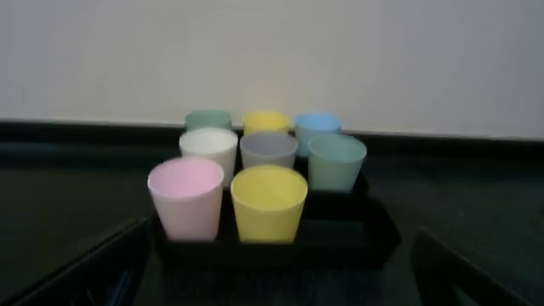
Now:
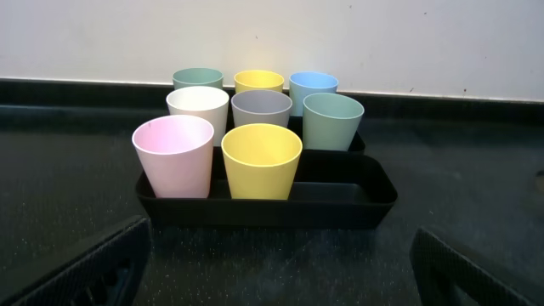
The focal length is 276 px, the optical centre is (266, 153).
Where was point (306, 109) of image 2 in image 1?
[311, 152]
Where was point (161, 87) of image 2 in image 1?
[173, 128]
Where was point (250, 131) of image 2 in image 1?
[257, 174]
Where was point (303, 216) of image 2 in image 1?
[309, 258]
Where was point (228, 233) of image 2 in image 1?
[236, 274]
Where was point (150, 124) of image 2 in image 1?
[164, 168]
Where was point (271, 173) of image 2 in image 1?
[277, 217]
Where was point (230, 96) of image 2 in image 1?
[239, 138]
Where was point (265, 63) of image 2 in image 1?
[271, 105]
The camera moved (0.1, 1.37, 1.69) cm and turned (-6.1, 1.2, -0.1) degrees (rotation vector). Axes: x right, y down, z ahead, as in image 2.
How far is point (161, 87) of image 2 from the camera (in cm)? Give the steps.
Same point in image 1: (173, 128)
Lens distortion: small
With the camera's turn undone = (173, 128) rotated by (6.1, -1.2, 0.1) degrees = (165, 97)
Disparity in y = 97 - 87 = 10 px
Pixels from centre = 97 - 153 = -56 px
Depth = (focal length × move down - pixels from centre × move ahead) / disparity = (276 × 1.37 - (-56) × 1.69) / 10 = (378.12 - (-94.64)) / 10 = 472.76 / 10 = 47.3 cm
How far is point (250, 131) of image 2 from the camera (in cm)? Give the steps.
Same point in image 1: (257, 174)
Lens distortion: small
With the camera's turn undone = (257, 174) rotated by (6.1, -1.2, 0.1) degrees = (251, 145)
Disparity in y = 145 - 131 = 14 px
Pixels from centre = 145 - 153 = -8 px
Depth = (focal length × move down - pixels from centre × move ahead) / disparity = (276 × 1.37 - (-8) × 1.69) / 14 = (378.12 - (-13.52)) / 14 = 391.64 / 14 = 28.0 cm
